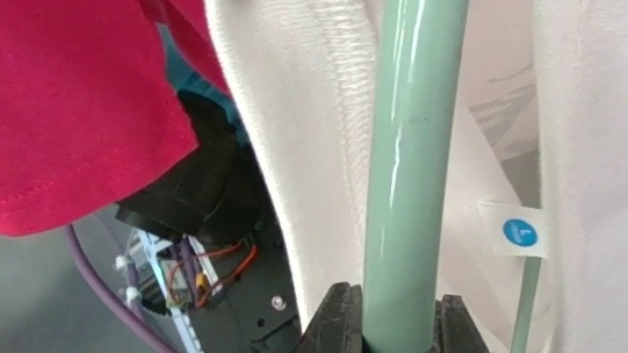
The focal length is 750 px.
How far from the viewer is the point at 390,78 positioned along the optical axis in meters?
0.098

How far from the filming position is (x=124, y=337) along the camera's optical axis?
59.0 centimetres

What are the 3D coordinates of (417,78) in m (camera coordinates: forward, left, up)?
(0.096, -0.013, 0.012)

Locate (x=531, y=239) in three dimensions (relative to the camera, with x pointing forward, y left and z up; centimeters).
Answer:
(14.5, -4.4, -1.3)

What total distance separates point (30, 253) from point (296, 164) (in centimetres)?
57.6

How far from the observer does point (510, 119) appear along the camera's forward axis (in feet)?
0.465

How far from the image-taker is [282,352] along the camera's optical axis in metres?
0.523

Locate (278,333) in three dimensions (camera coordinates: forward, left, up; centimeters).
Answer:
(53.1, 2.4, -11.2)

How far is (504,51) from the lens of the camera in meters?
0.139

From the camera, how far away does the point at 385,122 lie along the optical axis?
3.89 inches

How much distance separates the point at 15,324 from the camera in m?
0.641

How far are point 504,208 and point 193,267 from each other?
1.520 feet

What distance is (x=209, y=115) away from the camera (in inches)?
18.80

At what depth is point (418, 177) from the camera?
0.325 feet
